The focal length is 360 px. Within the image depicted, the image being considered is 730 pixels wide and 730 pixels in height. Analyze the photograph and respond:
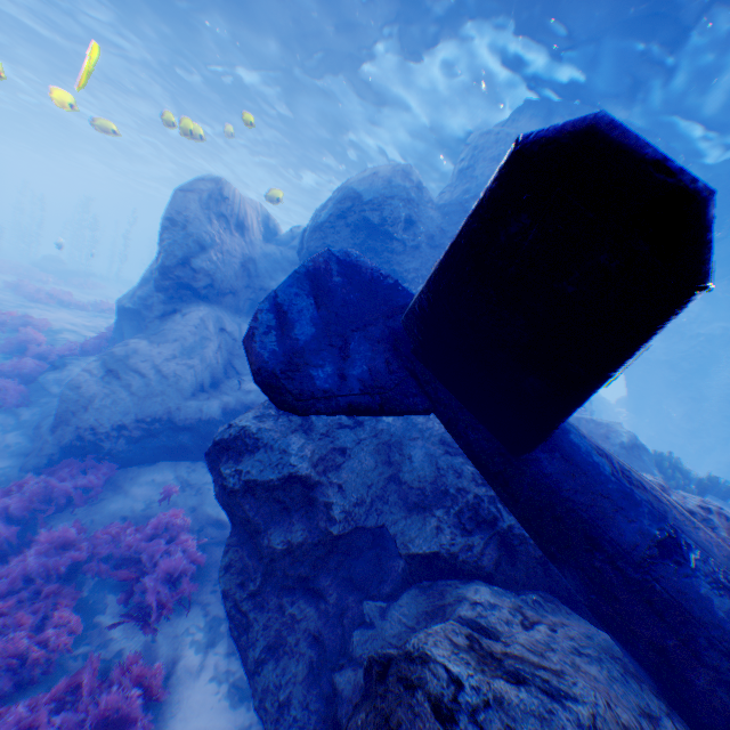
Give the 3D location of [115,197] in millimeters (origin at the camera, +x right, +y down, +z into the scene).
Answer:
(-46943, -31475, 68750)

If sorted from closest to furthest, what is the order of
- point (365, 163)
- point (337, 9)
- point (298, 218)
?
1. point (337, 9)
2. point (365, 163)
3. point (298, 218)

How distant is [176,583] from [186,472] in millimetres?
2704

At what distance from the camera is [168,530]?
6824mm

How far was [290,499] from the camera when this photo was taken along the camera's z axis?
482cm

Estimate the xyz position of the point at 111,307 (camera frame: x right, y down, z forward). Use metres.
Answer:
(-14.01, -3.18, 20.16)

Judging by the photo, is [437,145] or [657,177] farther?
[437,145]

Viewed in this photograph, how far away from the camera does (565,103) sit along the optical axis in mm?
12547

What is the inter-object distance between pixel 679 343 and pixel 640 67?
17.5 meters

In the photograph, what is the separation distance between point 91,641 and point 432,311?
7036mm

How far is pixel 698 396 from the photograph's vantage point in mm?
21297

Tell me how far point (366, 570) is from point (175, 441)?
5911 millimetres

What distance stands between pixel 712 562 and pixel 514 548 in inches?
69.9

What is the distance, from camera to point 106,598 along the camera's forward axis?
20.0 feet

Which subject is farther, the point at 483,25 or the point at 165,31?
the point at 165,31

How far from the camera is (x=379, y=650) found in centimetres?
304

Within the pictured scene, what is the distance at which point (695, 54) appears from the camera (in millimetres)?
9633

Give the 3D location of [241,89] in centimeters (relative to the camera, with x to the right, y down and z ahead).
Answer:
(-606, -1349, 1788)

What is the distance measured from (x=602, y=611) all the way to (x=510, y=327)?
2692mm

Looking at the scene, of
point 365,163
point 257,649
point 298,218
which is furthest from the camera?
point 298,218

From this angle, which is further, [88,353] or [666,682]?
[88,353]

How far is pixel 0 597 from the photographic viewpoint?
5477 mm

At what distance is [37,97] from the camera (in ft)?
89.4
